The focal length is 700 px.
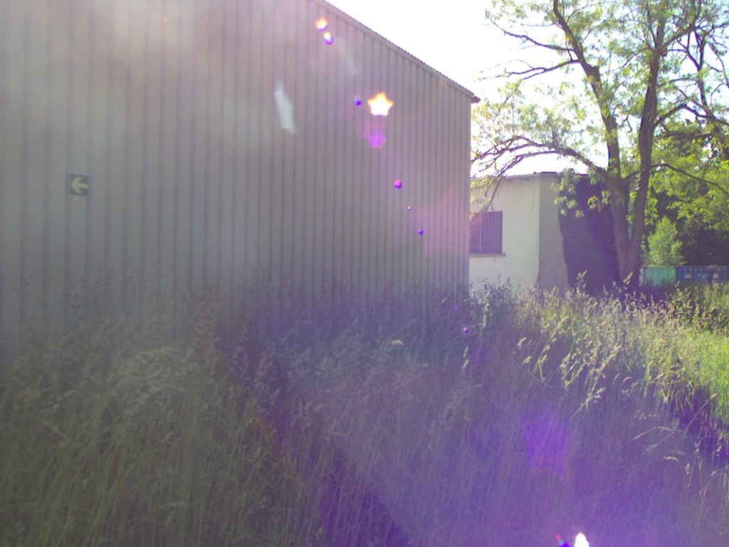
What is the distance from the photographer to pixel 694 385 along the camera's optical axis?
5.87 m

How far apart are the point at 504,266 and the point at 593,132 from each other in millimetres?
5008

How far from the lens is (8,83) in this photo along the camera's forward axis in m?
6.11

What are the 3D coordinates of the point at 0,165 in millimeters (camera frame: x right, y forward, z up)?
(-2927, 6092, 847)

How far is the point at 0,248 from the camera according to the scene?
6090 millimetres

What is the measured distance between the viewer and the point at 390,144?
1007 cm

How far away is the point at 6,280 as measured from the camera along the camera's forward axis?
6.12 m

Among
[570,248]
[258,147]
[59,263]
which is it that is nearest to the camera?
[59,263]

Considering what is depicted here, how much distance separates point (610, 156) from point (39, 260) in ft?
57.9

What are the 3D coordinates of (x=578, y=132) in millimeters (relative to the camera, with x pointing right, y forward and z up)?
(5780, 18431, 3672)

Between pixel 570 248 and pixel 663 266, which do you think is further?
pixel 663 266

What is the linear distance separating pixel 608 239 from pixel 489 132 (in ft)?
32.5

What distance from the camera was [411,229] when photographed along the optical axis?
34.5ft

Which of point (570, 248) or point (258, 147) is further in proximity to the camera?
point (570, 248)

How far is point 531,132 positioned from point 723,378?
12.7 m

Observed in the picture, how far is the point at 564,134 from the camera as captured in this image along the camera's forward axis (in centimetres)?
1860

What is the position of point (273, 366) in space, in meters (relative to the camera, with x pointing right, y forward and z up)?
(-0.52, 4.17, -0.52)

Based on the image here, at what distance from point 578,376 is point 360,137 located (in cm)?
481

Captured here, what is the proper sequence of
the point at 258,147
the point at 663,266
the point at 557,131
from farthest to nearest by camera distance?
the point at 663,266
the point at 557,131
the point at 258,147

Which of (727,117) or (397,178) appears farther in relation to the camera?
(727,117)

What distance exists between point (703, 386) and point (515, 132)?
13.0m

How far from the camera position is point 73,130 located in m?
6.51

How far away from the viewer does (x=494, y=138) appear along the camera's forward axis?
1805cm
